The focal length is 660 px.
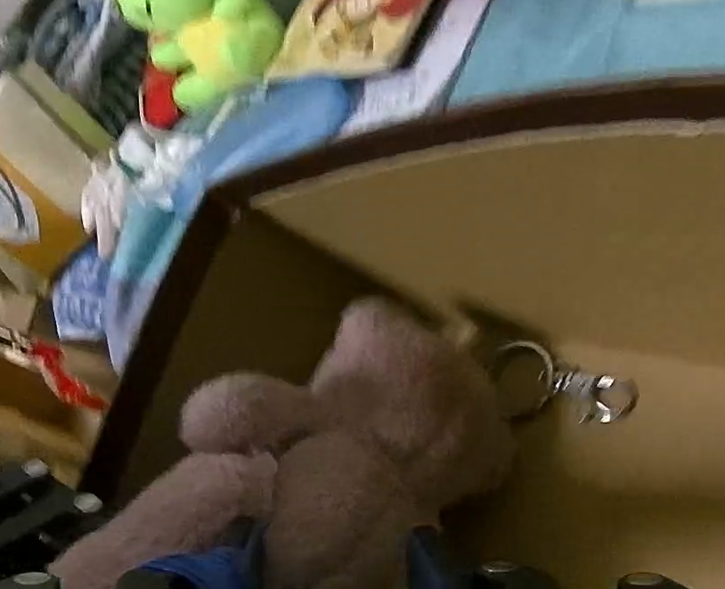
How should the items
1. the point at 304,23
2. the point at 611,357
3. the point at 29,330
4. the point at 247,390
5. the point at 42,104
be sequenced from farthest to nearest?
the point at 29,330, the point at 42,104, the point at 304,23, the point at 611,357, the point at 247,390

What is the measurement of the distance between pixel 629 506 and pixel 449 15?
12.73 inches

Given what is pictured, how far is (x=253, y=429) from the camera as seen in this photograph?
0.17 meters

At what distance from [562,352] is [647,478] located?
57mm

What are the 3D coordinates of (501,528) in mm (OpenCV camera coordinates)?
(48, 78, 211)

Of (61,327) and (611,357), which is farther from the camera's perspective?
(61,327)

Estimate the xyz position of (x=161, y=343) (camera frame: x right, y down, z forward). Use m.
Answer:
(-0.065, 0.015, 0.209)

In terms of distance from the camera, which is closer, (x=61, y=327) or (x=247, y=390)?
(x=247, y=390)

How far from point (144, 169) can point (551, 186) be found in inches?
18.33

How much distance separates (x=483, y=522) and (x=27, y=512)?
0.490 feet

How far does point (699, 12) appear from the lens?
24.6 cm

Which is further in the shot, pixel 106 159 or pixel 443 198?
pixel 106 159

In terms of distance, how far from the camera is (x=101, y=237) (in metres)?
0.57

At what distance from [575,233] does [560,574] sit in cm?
10.6

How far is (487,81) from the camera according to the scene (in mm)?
344

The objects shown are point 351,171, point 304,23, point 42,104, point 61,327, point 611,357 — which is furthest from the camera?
point 61,327

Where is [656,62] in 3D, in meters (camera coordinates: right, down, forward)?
(0.125, -0.102, 0.254)

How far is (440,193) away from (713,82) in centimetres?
8.6

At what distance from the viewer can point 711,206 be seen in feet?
0.44

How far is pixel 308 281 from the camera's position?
0.24 m

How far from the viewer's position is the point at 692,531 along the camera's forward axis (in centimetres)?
16.8

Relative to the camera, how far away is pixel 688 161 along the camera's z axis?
127mm

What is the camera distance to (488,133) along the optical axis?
154 millimetres
